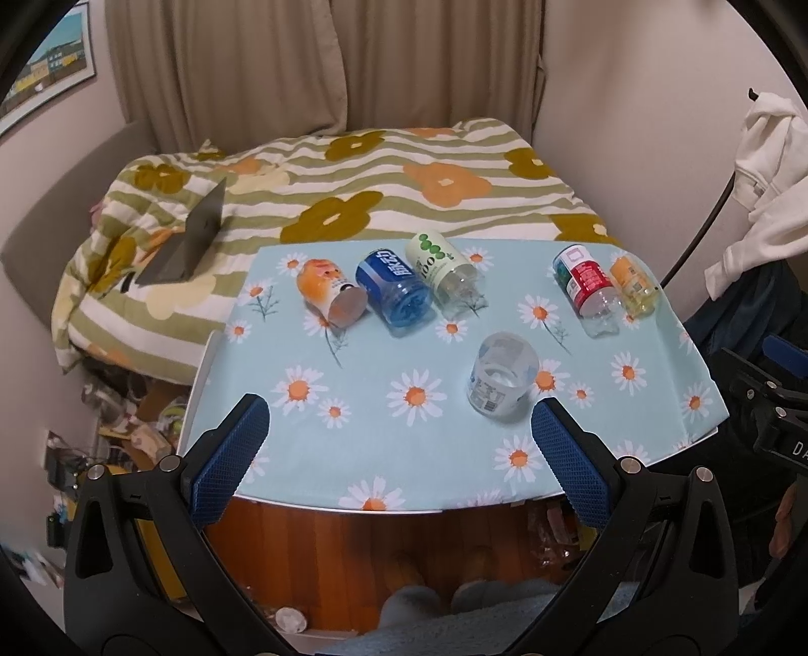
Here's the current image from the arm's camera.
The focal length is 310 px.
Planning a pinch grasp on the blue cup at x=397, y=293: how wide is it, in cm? roughly 6.9 cm
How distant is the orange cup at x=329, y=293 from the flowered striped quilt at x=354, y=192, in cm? roughly 65.8 cm
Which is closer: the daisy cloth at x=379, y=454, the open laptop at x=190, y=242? the daisy cloth
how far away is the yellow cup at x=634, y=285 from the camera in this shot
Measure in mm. roughly 373 mm
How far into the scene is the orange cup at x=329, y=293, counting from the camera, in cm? roughly 35.8 cm
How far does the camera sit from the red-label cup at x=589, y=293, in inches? roughly 14.3 in
